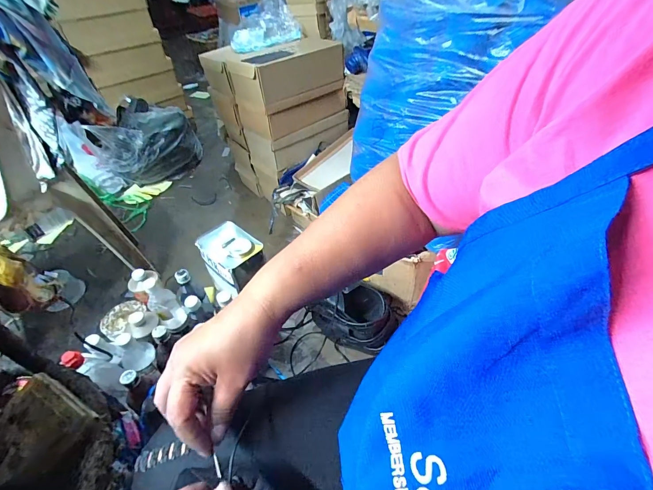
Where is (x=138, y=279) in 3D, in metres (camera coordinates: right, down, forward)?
(-0.485, 0.088, 0.853)

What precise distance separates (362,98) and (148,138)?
0.95 m

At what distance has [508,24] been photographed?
52.7 centimetres

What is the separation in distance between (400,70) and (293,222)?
0.64 meters

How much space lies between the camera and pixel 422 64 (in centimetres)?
63.2

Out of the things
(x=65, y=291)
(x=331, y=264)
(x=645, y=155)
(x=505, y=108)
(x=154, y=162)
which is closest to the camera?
(x=645, y=155)

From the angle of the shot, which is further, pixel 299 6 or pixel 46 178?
pixel 299 6

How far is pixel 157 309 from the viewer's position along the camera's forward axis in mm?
815

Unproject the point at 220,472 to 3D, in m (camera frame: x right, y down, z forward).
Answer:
(-0.084, 0.179, 0.260)

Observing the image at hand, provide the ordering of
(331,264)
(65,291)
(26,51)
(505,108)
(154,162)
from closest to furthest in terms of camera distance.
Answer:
(505,108) < (331,264) < (26,51) < (65,291) < (154,162)

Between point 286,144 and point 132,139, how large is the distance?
2.208ft

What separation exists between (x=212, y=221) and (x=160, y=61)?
2.682 ft

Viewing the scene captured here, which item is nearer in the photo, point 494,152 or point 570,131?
point 570,131

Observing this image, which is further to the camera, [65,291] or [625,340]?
[65,291]

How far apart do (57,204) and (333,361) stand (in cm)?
71.8

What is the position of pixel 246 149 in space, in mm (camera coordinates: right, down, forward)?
(-284, -339, 1172)

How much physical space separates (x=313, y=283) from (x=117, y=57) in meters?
1.59

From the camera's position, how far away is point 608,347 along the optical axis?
0.453ft

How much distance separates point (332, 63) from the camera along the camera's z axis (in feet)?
3.35

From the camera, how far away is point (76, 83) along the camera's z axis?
2.167ft

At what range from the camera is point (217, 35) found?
212.5 cm

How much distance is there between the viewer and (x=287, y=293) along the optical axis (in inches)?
11.18

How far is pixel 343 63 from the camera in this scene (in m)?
1.07
